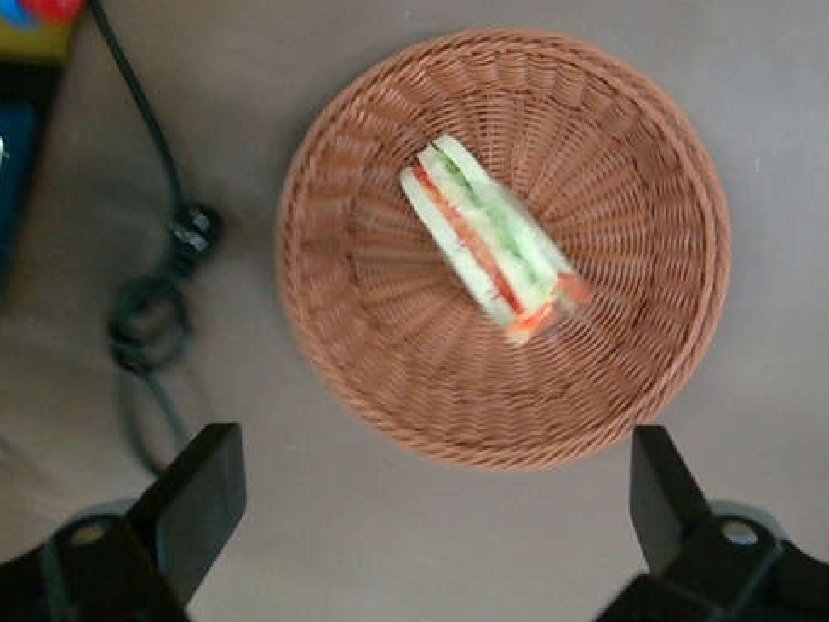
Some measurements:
Swinging the camera right or left would put the basket at pixel column 623, row 137 closer to the centre of view. Which is it? Answer: right
Once the photo is flipped top to bottom, which side of the frame holds the basket at pixel column 623, row 137, right or left? Answer: right
